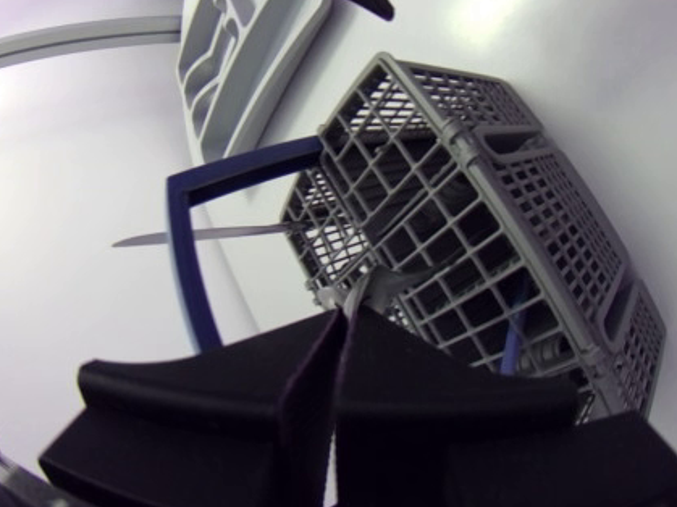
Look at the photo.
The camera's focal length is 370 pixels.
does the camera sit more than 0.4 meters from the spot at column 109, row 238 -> Yes
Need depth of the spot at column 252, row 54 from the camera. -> 0.406 meters
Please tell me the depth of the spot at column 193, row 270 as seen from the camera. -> 0.132 meters
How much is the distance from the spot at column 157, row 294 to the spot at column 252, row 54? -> 0.503 meters
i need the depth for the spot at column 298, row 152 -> 0.184 meters
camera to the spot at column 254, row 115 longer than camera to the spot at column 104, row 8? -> No
